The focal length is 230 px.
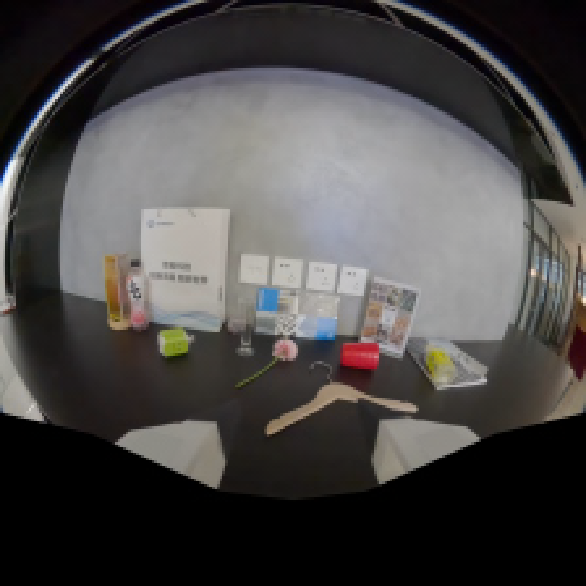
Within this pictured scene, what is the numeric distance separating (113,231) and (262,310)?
0.652 m

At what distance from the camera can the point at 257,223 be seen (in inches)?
25.57

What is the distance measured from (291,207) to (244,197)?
0.475ft

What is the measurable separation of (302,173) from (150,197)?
51.3 centimetres

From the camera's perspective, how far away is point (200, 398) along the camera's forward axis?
376mm

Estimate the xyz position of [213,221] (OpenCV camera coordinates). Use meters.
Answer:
(-0.207, -0.191, 0.546)

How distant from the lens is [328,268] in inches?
26.88

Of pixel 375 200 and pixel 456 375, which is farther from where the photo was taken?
pixel 375 200

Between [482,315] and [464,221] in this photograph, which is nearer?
[464,221]

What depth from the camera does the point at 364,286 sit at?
699 mm

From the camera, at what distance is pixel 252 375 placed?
48.0cm

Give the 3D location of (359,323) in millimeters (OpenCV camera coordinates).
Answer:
(220, 95, 732)

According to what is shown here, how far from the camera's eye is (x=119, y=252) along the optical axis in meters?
0.656

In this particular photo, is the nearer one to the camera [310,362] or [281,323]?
[310,362]

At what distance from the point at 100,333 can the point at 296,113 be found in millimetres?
910

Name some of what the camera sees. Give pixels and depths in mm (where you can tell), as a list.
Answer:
- long dark table (119, 380): 350 mm
- light wooden clothes hanger (336, 393)
- small red cup (359, 354): 520 mm
- pink flower (283, 349): 561 mm

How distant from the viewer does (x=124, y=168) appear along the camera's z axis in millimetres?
574

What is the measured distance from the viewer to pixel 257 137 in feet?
1.893
